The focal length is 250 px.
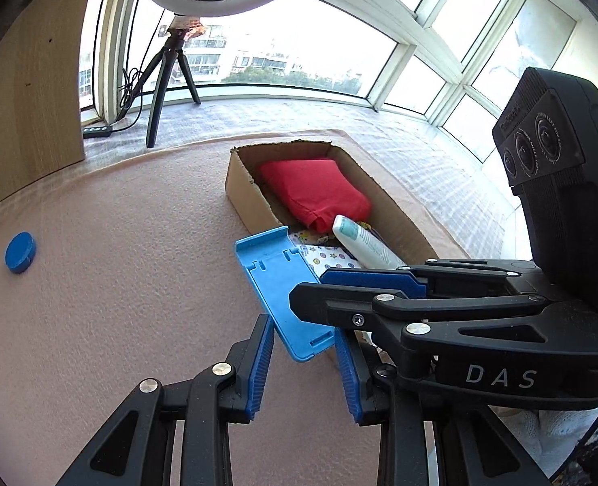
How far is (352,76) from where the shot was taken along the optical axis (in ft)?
2.454

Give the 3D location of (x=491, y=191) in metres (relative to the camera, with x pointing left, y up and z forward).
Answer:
(-1.015, 0.290, 1.008)

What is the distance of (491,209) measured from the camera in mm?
779

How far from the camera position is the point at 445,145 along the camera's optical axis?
1.086m

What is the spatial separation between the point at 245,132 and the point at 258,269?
37.6 centimetres

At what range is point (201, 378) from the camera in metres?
0.066

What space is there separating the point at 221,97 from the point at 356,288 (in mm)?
573

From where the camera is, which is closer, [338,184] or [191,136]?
[338,184]

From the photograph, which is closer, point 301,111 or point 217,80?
point 217,80

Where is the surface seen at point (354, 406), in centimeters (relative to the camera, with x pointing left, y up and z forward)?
(-1.6, -4.8, 6.1)

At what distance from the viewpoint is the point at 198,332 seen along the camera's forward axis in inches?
7.77

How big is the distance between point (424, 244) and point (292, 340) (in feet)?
0.812

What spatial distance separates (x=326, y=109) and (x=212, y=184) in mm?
518

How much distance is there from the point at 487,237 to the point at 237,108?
0.754m

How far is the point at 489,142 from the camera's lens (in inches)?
43.02

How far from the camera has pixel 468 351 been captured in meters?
0.048

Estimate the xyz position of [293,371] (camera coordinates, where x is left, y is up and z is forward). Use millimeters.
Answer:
(5, -116, 204)

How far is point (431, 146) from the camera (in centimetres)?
90.7

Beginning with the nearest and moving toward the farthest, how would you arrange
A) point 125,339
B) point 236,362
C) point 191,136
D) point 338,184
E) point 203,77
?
point 236,362
point 125,339
point 338,184
point 191,136
point 203,77

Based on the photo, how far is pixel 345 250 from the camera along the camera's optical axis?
0.885ft

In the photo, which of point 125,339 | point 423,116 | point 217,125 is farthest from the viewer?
point 423,116

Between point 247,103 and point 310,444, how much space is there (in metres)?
0.630

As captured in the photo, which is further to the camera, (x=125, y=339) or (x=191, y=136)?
(x=191, y=136)
